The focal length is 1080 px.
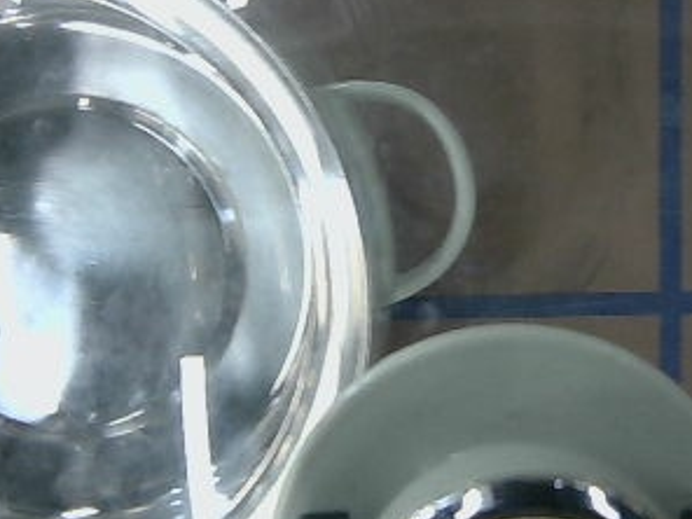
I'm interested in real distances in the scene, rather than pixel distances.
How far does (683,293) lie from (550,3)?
146 millimetres

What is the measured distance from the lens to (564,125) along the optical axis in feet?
1.453

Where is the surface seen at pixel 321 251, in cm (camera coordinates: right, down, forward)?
(-0.7, -0.2, 30.9)

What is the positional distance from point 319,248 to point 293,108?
0.043 metres

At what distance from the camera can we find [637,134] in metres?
0.446

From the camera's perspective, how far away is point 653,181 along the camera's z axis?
17.68 inches

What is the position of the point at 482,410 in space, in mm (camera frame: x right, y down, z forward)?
(20, 22, 161)

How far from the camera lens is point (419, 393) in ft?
0.534

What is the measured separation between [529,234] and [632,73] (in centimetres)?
8.0

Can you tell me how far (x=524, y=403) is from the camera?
0.526 ft

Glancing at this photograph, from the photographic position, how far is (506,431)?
6.27 inches

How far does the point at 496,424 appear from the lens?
0.524ft

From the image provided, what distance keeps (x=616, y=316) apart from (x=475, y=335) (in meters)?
0.309

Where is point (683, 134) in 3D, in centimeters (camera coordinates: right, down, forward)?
(14.3, -5.3, 44.5)

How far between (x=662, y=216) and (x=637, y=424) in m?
0.309

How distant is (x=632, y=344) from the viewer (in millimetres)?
458

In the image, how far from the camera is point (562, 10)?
391 millimetres
